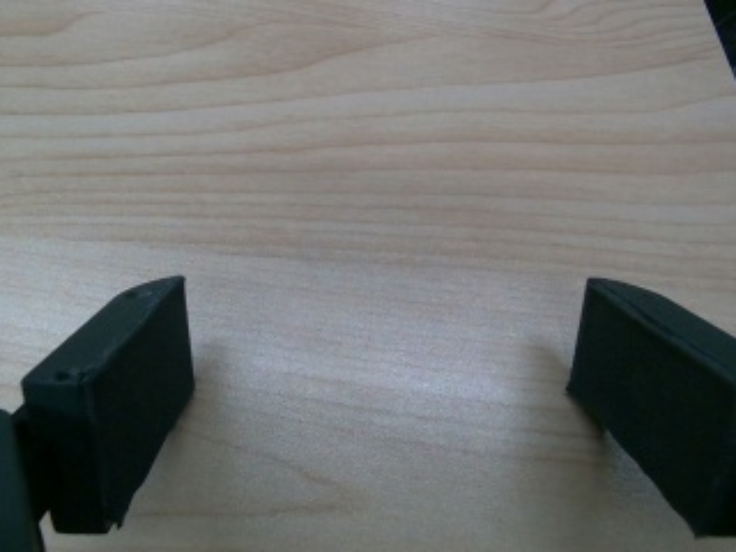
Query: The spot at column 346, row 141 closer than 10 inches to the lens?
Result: Yes
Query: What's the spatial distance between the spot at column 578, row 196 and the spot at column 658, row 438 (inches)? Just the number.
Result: 2.8
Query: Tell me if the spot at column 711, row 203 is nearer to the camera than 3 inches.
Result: No
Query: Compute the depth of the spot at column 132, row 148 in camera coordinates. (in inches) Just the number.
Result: 5.0
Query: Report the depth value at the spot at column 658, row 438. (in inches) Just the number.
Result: 2.8
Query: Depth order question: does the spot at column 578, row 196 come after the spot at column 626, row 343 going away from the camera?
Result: Yes
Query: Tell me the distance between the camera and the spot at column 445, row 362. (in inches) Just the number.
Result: 4.1
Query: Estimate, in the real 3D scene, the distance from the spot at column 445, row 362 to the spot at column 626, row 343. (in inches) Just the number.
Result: 1.4
